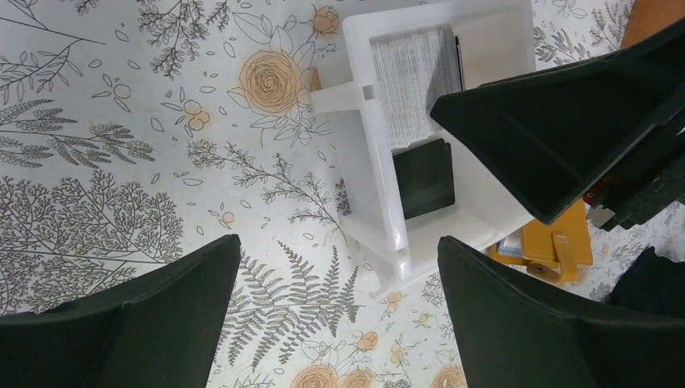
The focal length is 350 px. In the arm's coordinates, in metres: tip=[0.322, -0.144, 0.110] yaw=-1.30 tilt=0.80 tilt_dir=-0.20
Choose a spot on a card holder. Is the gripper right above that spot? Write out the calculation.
Card holder: pixel (558, 243)
Where the gripper would land: (279, 200)
Error right in the image ≈ 0.247 m
Error up in the image ≈ -0.052 m
Image right, in the arm's axes = (cos(yaw), sin(yaw)) = (cos(-1.30), sin(-1.30)) = (0.267, -0.964)
Image up, in the arm's axes = (-sin(yaw), cos(yaw)) = (0.964, 0.267)
Move = error right × image right + error up × image up = 0.247 × (0.267, -0.964) + (-0.052) × (0.964, 0.267) = (0.016, -0.252) m
New position = tip + move = (0.322, -0.144) + (0.016, -0.252) = (0.338, -0.396) m
Distance to move = √(0.016² + (-0.252)²) = 0.253 m
Lined up (within 0.02 m)? 0.253 ≥ 0.02, so no
